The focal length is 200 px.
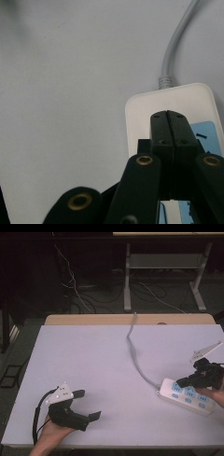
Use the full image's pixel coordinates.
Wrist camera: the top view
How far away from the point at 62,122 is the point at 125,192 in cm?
17.2

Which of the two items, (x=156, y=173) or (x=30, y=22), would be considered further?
(x=30, y=22)

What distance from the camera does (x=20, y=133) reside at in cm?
23.5

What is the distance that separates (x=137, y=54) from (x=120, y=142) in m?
0.09

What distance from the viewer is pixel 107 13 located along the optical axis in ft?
0.81

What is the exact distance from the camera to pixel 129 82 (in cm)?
20.5

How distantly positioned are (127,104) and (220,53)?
10.3 centimetres

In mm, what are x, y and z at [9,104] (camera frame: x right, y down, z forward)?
(-115, -8, 254)

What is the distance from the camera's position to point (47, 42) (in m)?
0.27

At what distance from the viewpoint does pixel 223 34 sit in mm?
183

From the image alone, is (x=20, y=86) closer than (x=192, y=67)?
No

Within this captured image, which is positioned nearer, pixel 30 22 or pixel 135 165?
pixel 135 165

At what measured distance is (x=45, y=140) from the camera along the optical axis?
0.721ft

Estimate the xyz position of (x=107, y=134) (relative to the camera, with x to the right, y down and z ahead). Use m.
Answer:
(-0.003, 0.022, 0.195)

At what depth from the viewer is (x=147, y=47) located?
210mm

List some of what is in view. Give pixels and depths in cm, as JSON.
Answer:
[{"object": "power strip", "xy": [144, 112], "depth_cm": 15.8}]

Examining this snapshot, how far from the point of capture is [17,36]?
291mm
